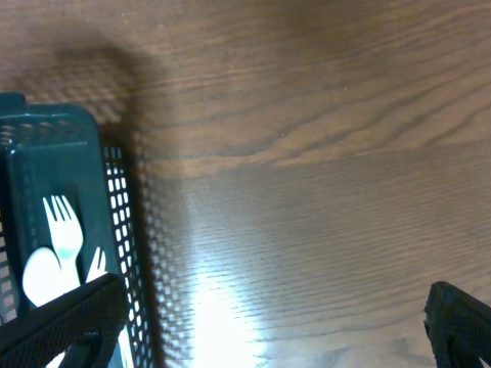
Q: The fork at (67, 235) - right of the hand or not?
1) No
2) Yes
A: 1
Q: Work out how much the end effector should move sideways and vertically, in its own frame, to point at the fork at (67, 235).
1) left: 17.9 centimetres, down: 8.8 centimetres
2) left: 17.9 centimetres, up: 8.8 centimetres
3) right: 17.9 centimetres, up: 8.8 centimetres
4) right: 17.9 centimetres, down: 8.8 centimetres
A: 1
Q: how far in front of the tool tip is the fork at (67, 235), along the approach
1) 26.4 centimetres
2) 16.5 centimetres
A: 2
